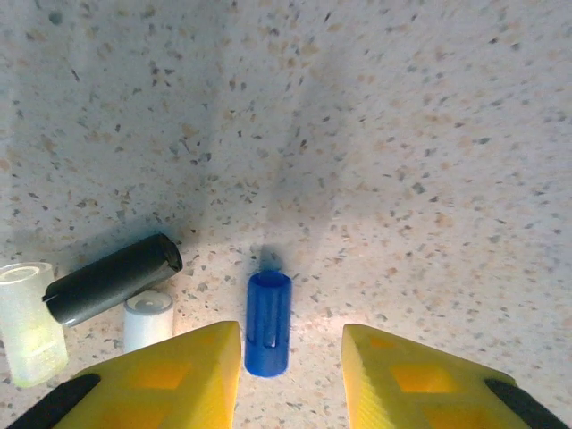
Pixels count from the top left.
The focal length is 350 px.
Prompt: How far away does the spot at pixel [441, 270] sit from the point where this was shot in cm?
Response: 13.4 cm

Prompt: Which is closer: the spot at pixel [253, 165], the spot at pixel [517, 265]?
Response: the spot at pixel [253, 165]

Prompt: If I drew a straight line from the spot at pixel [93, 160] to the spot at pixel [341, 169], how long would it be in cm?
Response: 7.8 cm

